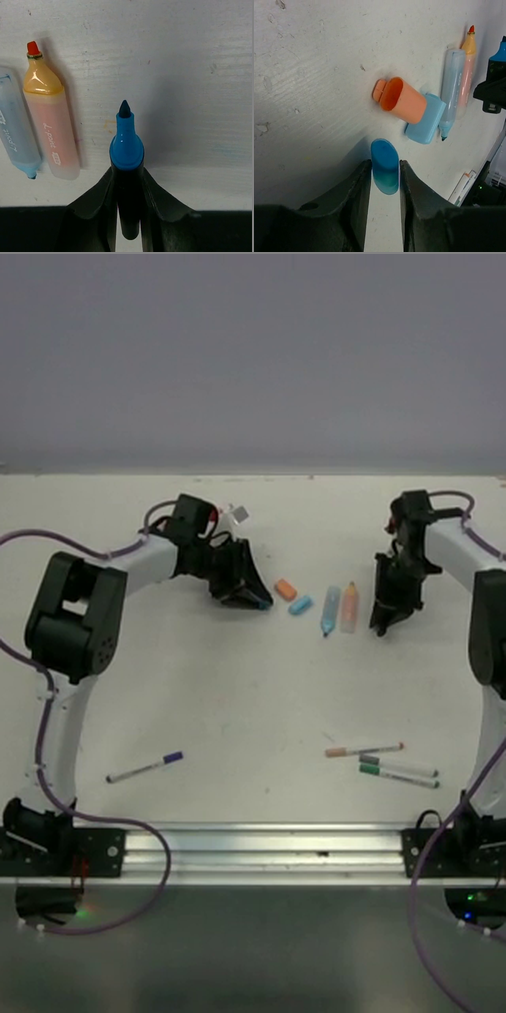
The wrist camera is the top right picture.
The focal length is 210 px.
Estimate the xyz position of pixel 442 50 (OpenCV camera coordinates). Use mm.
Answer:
(57, -69, 182)

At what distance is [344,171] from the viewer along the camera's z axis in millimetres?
138

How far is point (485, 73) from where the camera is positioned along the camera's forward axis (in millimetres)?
307

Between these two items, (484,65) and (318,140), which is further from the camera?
(484,65)

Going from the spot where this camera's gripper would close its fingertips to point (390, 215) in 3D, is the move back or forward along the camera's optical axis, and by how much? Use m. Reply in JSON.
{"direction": "forward", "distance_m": 0.065}

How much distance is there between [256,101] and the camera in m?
0.086

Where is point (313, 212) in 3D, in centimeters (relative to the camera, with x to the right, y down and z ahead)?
(-2.0, 2.7, 6.5)

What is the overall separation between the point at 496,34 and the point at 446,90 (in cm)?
16.7

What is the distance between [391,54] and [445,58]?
3.18 inches

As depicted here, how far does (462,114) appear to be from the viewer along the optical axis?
0.244 m

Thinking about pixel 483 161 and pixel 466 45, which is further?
pixel 483 161

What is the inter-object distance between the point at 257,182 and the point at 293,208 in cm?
3.0

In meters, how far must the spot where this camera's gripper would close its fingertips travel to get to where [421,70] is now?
0.079

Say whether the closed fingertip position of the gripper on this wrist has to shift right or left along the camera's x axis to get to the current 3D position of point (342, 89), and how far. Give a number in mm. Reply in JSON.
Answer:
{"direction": "left", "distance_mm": 26}

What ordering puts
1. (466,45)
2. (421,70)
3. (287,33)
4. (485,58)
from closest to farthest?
(287,33), (421,70), (466,45), (485,58)

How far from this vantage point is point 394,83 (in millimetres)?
132

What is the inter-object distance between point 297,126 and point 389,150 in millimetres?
59

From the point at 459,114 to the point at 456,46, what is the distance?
0.079 m

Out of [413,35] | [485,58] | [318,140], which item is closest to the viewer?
[318,140]

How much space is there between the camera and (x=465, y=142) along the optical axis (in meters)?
0.347

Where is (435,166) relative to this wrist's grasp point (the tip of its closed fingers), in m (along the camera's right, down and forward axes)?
(0.068, 0.029, 0.121)

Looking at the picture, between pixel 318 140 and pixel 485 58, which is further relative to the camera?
pixel 485 58

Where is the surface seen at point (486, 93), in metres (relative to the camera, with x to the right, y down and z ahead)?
(0.133, -0.041, 0.245)

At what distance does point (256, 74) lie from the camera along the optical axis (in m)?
0.082

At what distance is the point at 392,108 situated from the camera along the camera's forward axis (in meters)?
0.127

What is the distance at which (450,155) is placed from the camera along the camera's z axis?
30.5 cm
